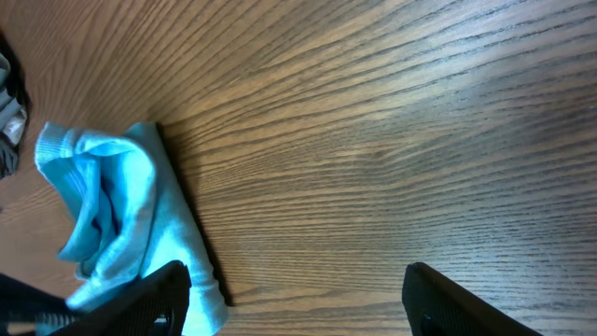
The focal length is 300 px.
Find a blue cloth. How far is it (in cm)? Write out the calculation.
Location: (108, 173)
Endpoints: (65, 243), (191, 215)
Size in pixels = √((191 − 65)² + (243 − 215)²) = 129 px
True size ≈ 10.4 cm
Distance from the camera = focal length × true size / size in pixels = 300 × 10.4 / 129 = 24.2 cm
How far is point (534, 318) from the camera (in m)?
0.152
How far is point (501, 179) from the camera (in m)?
0.144
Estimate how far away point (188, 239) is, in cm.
26.1
